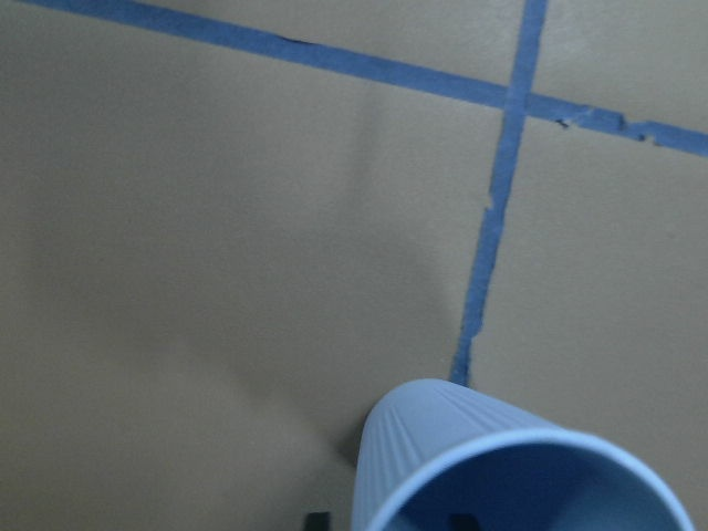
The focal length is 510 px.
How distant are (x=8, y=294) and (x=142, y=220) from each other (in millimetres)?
61

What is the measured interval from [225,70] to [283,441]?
0.156 meters

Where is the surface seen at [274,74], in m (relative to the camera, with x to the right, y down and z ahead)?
(-0.033, -0.080, 0.213)

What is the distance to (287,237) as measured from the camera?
21.4 cm

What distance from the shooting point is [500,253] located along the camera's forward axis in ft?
0.726

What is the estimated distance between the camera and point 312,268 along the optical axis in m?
0.215

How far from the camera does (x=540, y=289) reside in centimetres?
22.3

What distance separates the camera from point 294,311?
214 mm

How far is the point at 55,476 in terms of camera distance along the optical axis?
20.8 cm

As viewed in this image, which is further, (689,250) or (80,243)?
(689,250)

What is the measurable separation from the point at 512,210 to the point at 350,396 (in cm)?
10.5

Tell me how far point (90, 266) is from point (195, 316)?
47 mm

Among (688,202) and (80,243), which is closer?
(80,243)

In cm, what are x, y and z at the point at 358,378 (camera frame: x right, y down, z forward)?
(0.2, 4.7, 21.7)

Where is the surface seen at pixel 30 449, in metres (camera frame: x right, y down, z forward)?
(-0.131, 0.073, 0.207)

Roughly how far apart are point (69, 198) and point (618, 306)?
0.236m

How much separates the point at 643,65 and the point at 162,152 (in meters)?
0.210

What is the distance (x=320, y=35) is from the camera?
21.4 cm

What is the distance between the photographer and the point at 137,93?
20.9 cm

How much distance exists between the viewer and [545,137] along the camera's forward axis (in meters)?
0.222
